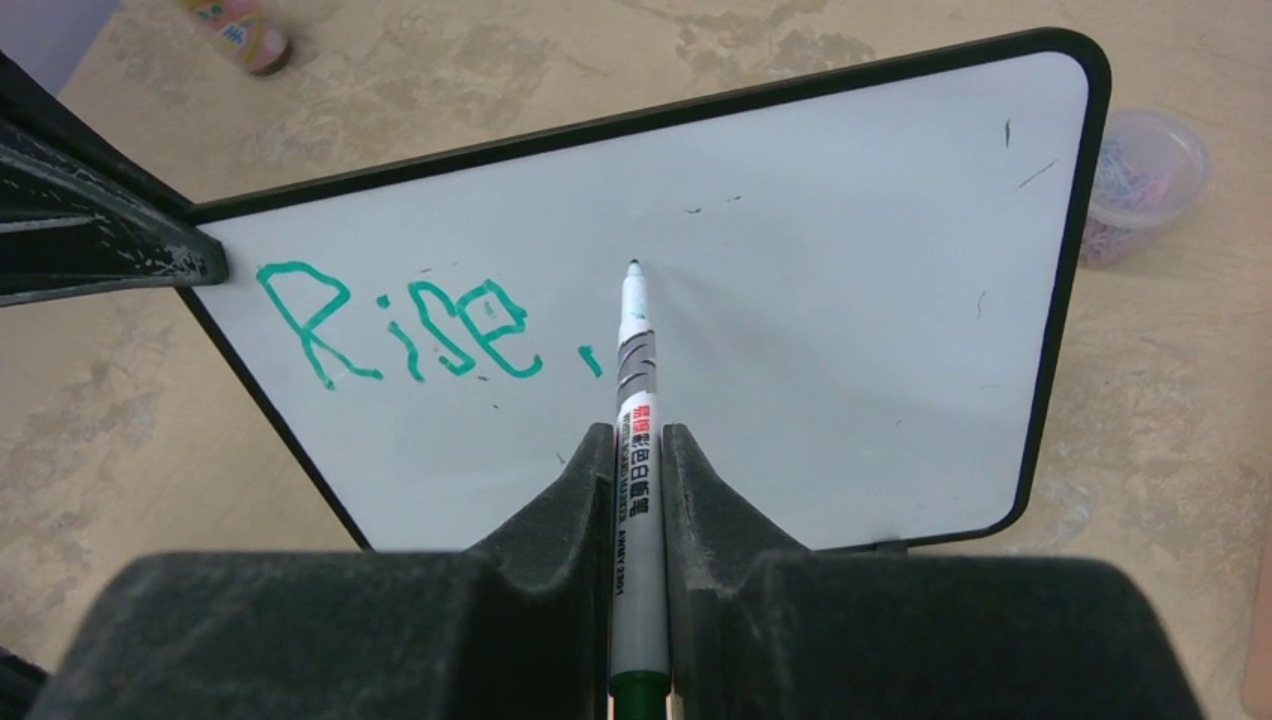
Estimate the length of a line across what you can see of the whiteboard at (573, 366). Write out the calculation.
Real size ≈ 29.4 cm
Edge pixels: (281, 424), (1071, 270)
Size in pixels = √((1071 − 281)² + (424 − 270)²) = 805 px
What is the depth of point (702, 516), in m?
0.089
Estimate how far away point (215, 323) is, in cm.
23.1
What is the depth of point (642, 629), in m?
0.091
